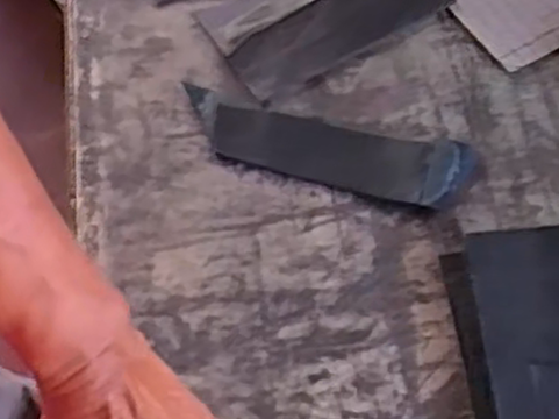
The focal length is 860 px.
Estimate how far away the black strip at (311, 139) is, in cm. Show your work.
Endpoints: (190, 106), (476, 168)
Physical size ≈ 17.4 cm
Apparent size = √((476 - 190)² + (168 - 106)²) = 293 px
Distance = focal length × physical size / apparent size = 860 × 17.4 / 293 = 51.1 cm
